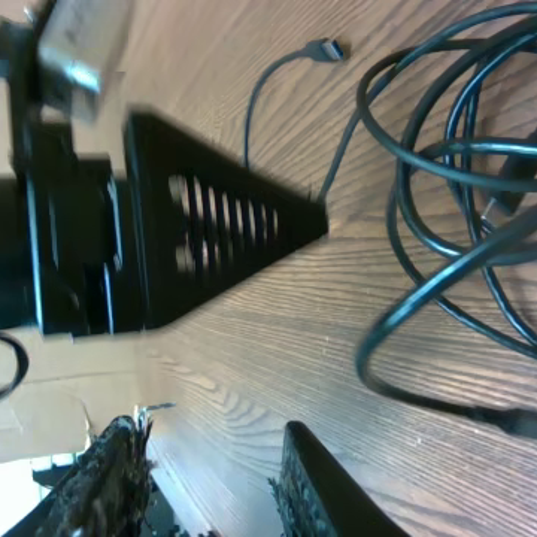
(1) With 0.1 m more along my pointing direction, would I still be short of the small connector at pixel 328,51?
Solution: Yes.
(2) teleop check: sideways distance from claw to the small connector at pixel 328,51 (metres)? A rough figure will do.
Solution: Just about 0.07 m right.
